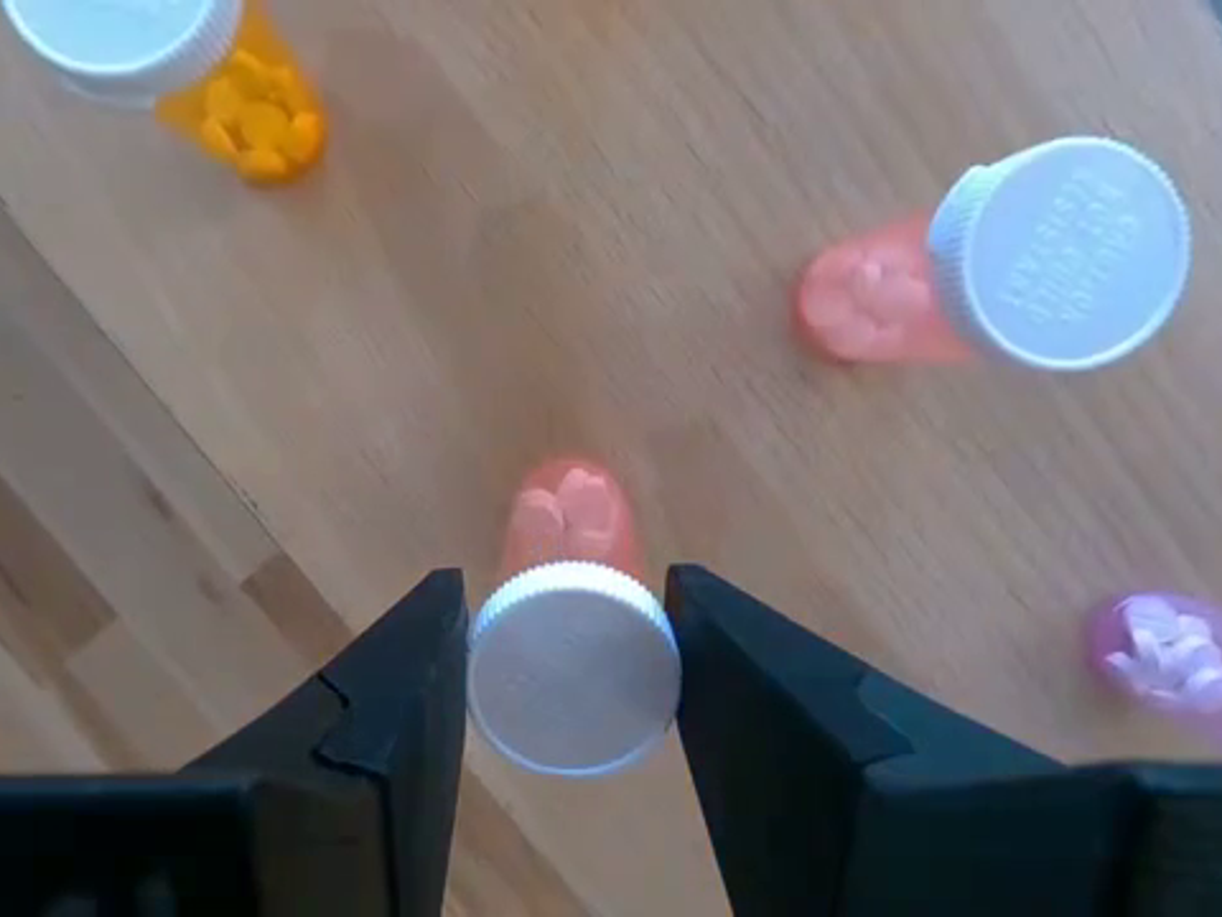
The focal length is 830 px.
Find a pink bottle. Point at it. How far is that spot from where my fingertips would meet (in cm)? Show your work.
Where the fingertips would meet: pixel (577, 599), depth: about 10.9 cm
Pink bottle: pixel (1032, 276), depth: about 9.4 cm
Forward = object depth - fingertip depth = 9.4 - 10.9 = -1.5 cm
Right of the fingertips: about 5.1 cm
Down from the fingertips: about -3.9 cm
Straight-line distance = sqrt(forward^2 + right^2 + down^2) = sqrt((-1.5)^2 + 5.1^2 + (-3.9)^2) = 6.6 cm
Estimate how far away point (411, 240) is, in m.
0.156
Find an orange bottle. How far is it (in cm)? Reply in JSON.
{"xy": [574, 653], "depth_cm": 9.6}
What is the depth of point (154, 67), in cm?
9.0
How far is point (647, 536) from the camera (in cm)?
16.1
